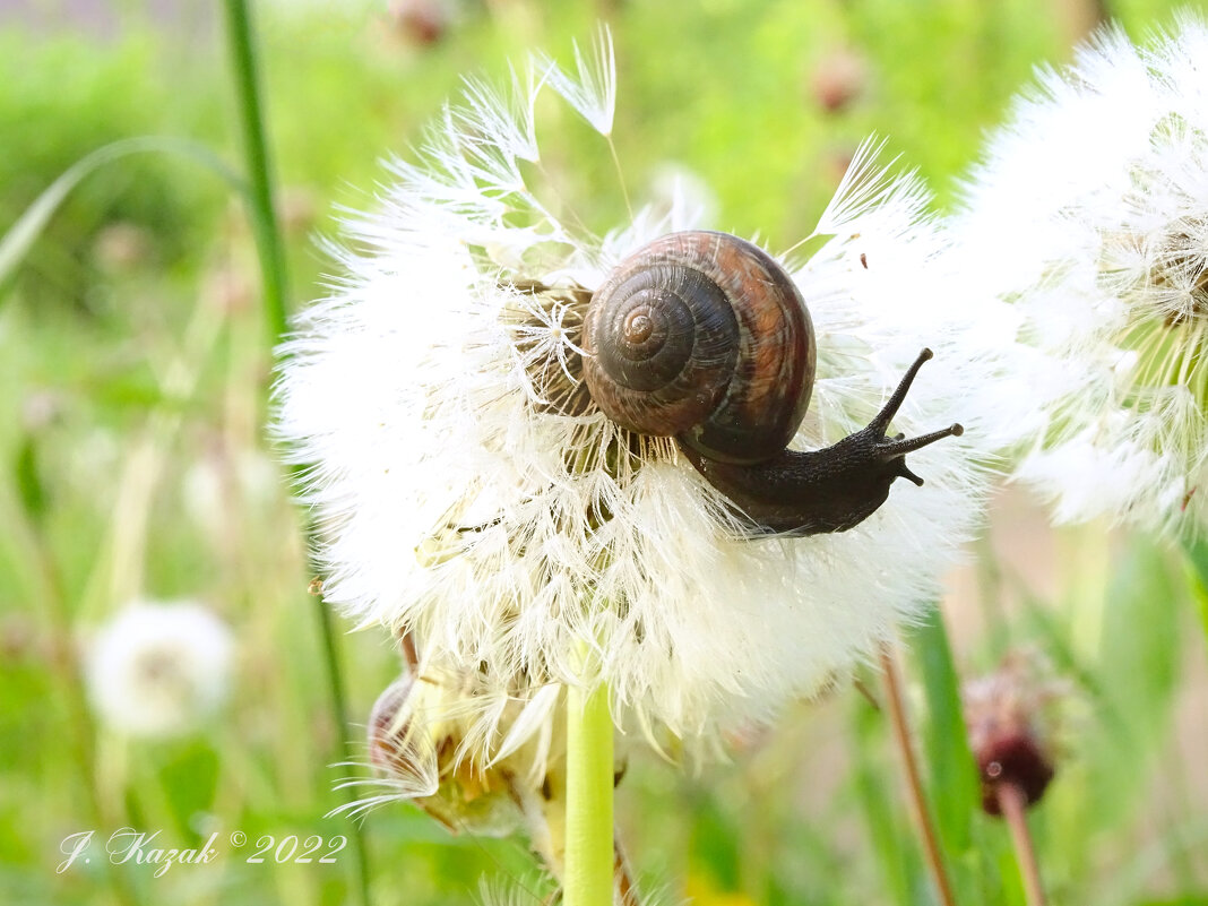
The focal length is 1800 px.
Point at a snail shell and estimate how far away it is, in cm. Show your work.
Pixel: (702, 347)
Endpoints: (607, 279), (803, 416)
Apparent size = √((803 - 607)² + (416 - 279)²) = 239 px
Actual size ≈ 1.7 cm
Depth = focal length × actual size / apparent size = 1800 × 1.7 / 239 = 12.8 cm
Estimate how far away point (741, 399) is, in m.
0.127
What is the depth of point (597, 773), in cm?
13.8
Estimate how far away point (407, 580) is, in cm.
14.6
